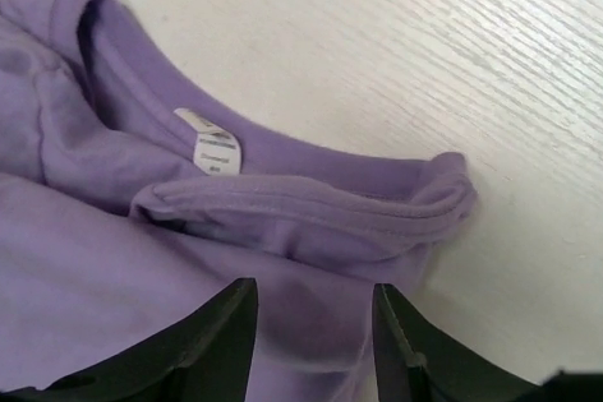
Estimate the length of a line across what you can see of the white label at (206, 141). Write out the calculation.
Actual size ≈ 1.9 cm
Edge pixels: (194, 163), (216, 125)
Size in pixels = sqrt((216 - 194)^2 + (163 - 125)^2) = 44 px
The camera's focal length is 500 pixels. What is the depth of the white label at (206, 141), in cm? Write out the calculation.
Distance = focal length * actual size / size in pixels = 500 * 1.9 / 44 = 21.6 cm
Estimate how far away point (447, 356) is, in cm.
9.1
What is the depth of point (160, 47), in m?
0.22
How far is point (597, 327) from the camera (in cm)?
18.7
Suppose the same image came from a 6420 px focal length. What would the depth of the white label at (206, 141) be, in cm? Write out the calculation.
Distance = focal length * actual size / size in pixels = 6420 * 1.9 / 44 = 277.2 cm
